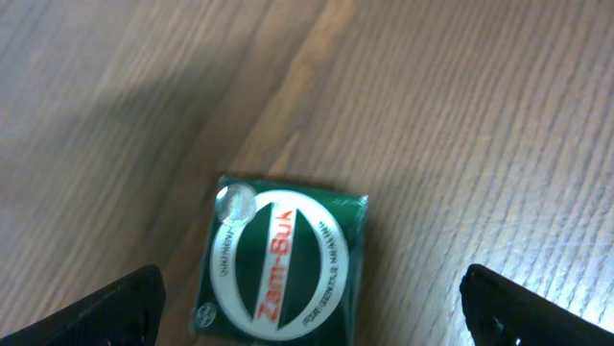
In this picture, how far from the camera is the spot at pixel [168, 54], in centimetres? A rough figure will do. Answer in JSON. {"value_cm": 18}
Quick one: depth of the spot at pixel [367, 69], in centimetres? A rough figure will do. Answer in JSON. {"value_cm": 16}
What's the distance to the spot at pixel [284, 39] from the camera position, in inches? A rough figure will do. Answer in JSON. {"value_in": 7}
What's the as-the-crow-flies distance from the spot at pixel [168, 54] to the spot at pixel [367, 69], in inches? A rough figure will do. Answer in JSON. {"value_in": 5}
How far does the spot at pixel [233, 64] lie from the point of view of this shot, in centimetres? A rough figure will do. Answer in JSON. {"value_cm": 17}
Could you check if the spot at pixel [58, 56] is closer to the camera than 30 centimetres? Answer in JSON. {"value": true}
